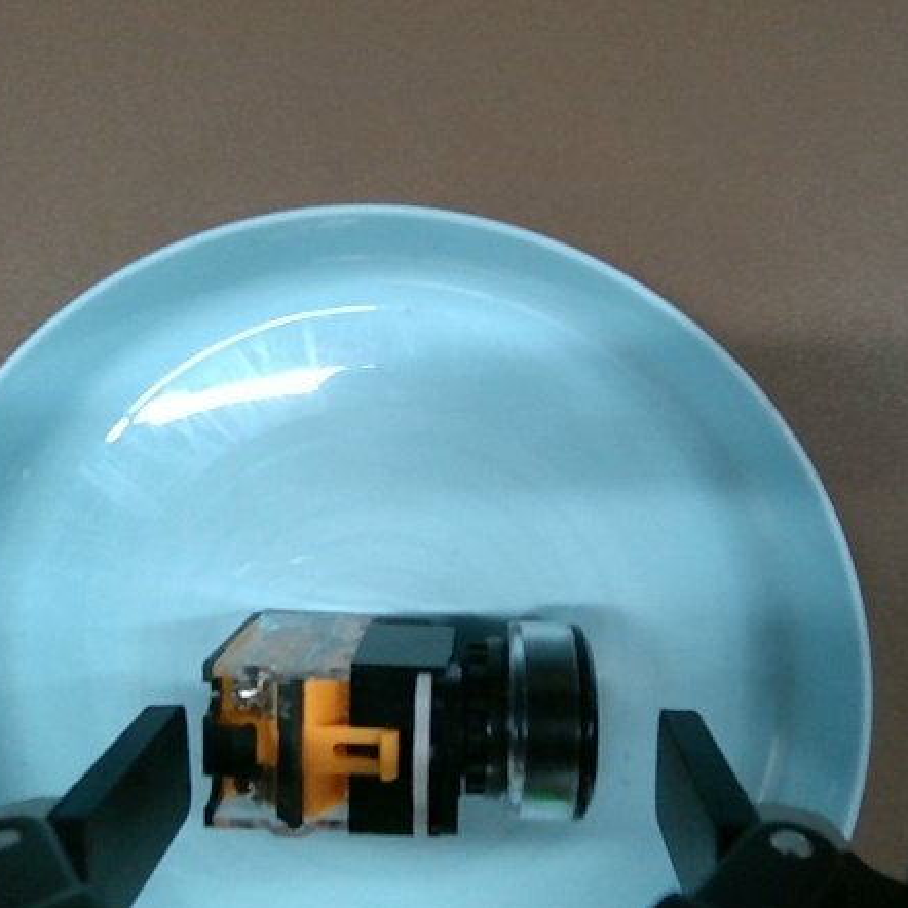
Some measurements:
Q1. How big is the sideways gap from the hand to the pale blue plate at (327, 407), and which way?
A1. 0.7 inches left

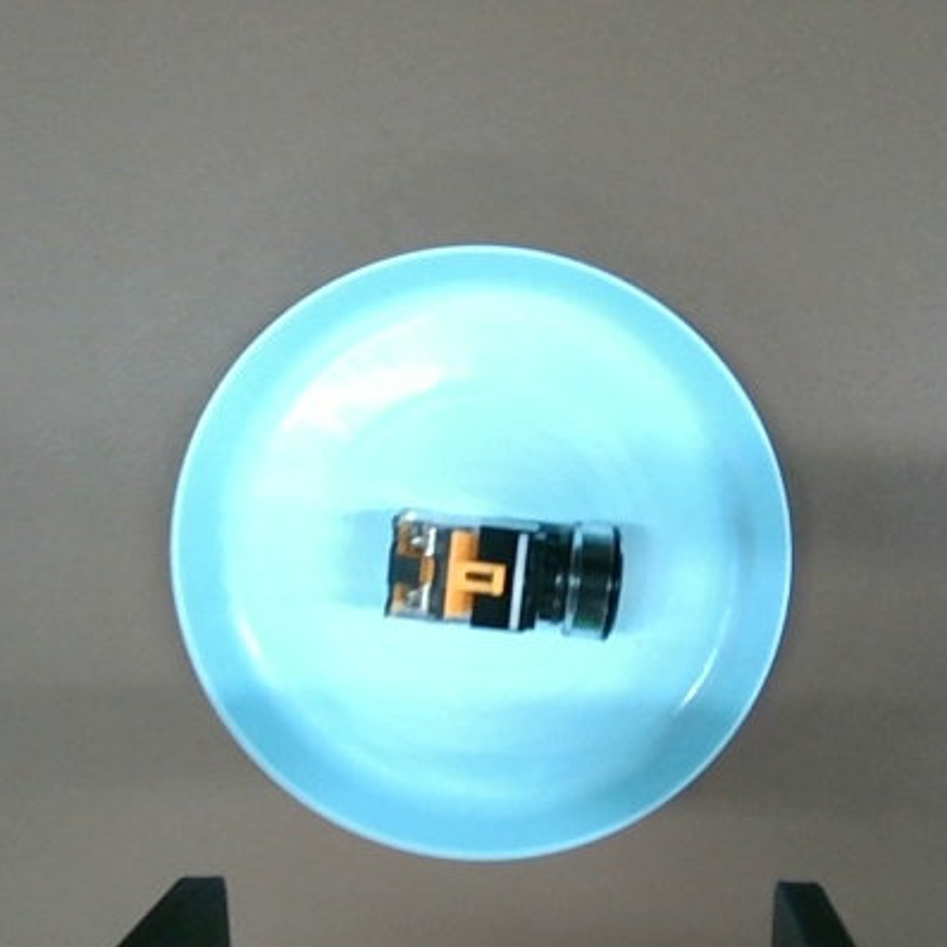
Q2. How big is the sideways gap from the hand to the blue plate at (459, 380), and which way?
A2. 0.8 inches left

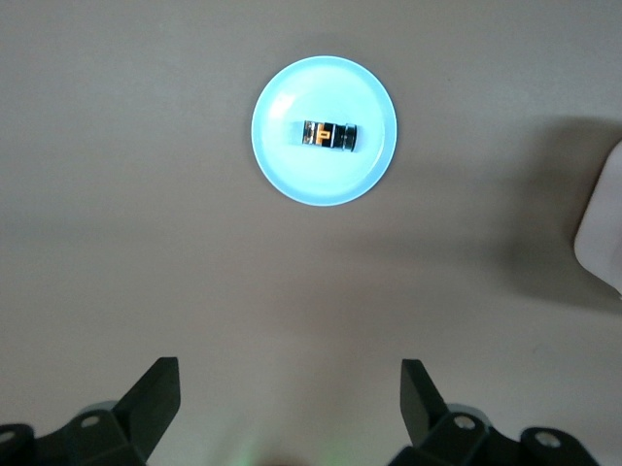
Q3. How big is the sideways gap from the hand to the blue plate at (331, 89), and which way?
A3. 1.3 inches right

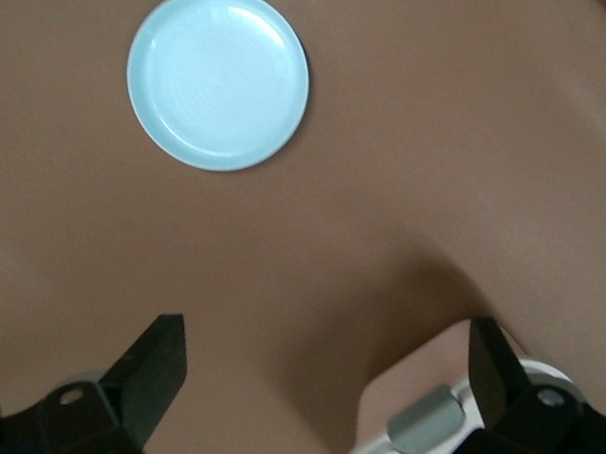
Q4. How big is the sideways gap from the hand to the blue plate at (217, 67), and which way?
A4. 5.4 inches left

